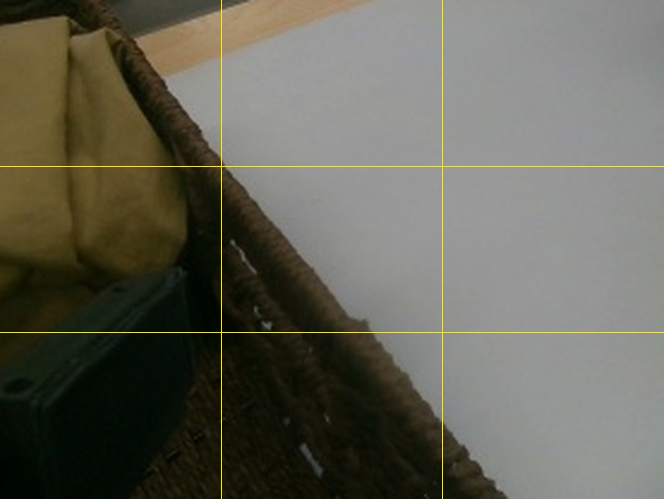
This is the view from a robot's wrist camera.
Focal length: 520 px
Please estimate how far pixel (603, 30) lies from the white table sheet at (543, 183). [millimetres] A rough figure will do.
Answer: 209 mm
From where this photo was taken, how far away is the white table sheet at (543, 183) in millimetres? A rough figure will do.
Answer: 318 mm
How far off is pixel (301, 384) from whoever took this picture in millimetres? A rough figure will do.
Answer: 185 mm
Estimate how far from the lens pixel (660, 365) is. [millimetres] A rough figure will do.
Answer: 240 mm
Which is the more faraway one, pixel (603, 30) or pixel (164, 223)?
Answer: Pixel (603, 30)
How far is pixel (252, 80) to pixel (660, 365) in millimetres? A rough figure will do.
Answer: 320 mm
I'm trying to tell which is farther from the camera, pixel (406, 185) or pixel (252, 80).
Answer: Pixel (252, 80)
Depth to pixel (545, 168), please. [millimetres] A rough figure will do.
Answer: 326 mm
